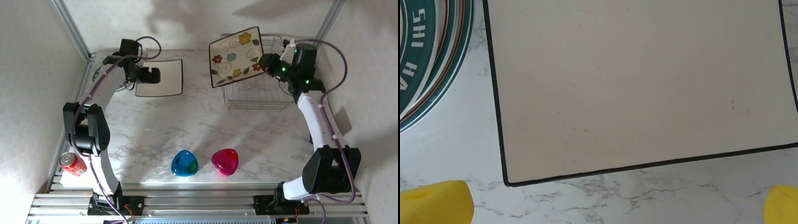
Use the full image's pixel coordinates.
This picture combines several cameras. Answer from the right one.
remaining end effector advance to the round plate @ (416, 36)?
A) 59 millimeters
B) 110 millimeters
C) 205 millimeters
B
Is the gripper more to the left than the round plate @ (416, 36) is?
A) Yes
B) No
B
